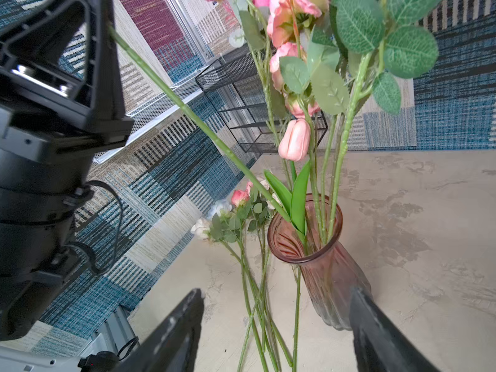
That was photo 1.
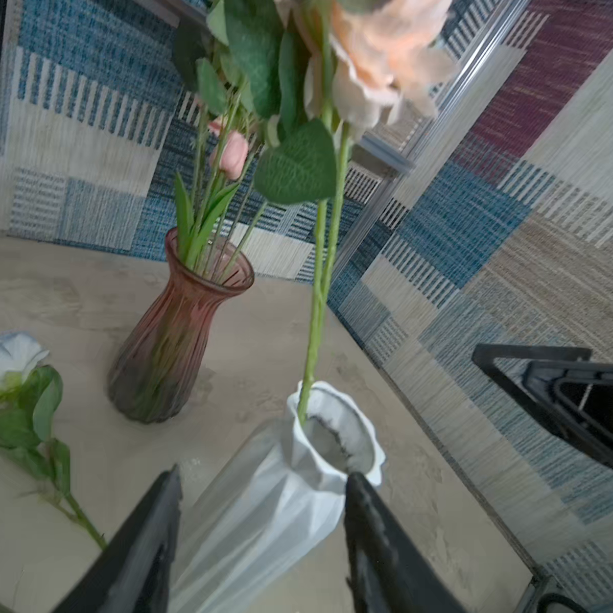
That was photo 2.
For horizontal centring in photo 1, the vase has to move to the left.
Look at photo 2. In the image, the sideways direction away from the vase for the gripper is right.
